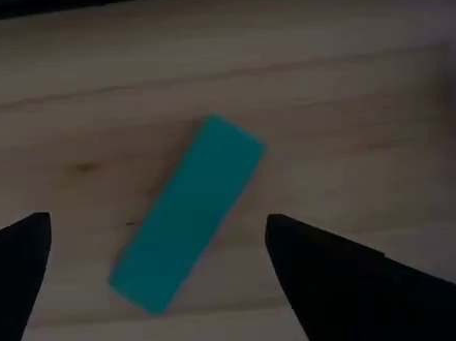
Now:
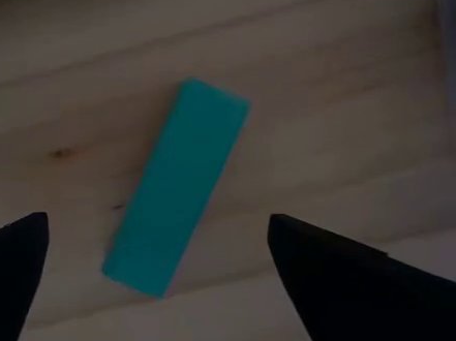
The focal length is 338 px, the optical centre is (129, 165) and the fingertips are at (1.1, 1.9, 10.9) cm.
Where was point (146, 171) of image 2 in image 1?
[163, 193]
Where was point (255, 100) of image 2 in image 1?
[271, 143]
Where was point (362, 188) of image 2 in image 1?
[365, 238]
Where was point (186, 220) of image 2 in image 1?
[195, 243]
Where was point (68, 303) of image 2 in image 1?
[71, 310]
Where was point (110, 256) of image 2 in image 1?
[117, 268]
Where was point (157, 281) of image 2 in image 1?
[159, 297]
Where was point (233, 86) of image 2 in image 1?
[252, 126]
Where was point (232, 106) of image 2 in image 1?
[250, 144]
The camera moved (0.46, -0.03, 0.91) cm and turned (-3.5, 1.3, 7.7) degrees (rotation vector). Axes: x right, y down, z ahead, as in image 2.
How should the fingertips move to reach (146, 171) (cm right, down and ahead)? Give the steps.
Same point in image 1: (163, 193)
Lens distortion: small, but the point shifts too little to triangulate reliably
Estimated depth ≈ 11.8 cm
Right of the camera = (x − centre x) × depth / focal length = (146 − 129) × 11.8 / 338 = 0.6 cm
Down from the camera = (y − centre y) × depth / focal length = (171 − 165) × 11.8 / 338 = 0.2 cm
Offset = (right, down, depth) − fingertips = (0.6, 0.2, 11.8) − (1.1, 1.9, 10.9) = (-0.5, -1.7, 0.9) cm
Would the fingertips close on that exact spot? maybe
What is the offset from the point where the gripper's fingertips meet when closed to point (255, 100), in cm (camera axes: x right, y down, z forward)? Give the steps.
Same point in image 1: (271, 143)
Lens distortion: small
With the camera's turn undone = (271, 143) rotated by (3.5, -1.3, -7.7) degrees = (258, 104)
Shift in y = 104 − 100 = 4 px, too small to triangulate
Estimated depth ≈ 12.7 cm
Right of the camera = (x − centre x) × depth / focal length = (255 − 129) × 12.7 / 338 = 4.7 cm
Down from the camera = (y − centre y) × depth / focal length = (100 − 165) × 12.7 / 338 = -2.4 cm
Offset = (right, down, depth) − fingertips = (4.7, -2.4, 12.7) − (1.1, 1.9, 10.9) = (3.6, -4.3, 1.8) cm
Would the fingertips close on that exact spot? no
